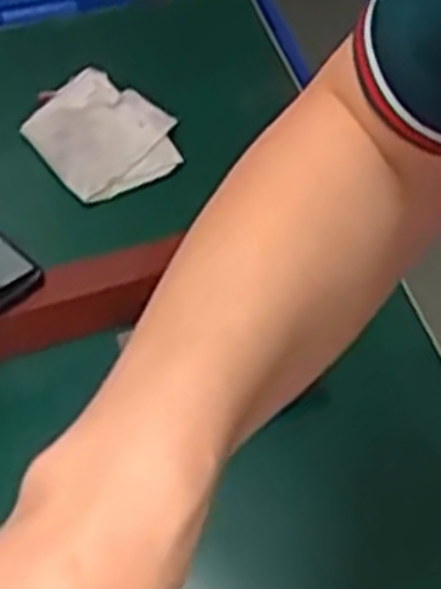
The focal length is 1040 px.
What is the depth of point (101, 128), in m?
0.725
